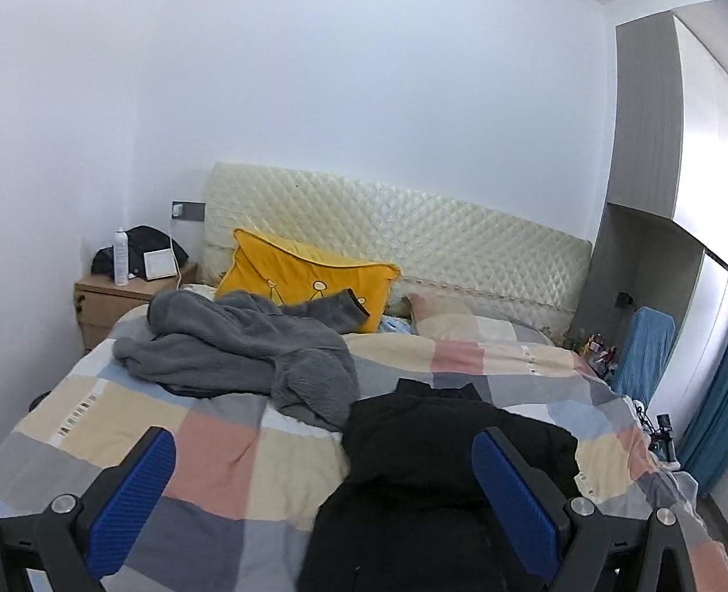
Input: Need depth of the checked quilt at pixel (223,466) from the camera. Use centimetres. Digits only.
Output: 54.4
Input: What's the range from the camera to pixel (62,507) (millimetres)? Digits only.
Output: 48
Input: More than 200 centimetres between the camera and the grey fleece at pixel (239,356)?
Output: no
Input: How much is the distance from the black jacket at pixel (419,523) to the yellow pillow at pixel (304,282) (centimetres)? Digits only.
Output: 96.6
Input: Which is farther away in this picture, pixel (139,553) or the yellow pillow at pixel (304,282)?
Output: yellow pillow at pixel (304,282)
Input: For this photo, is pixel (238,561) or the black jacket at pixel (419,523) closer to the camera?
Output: pixel (238,561)
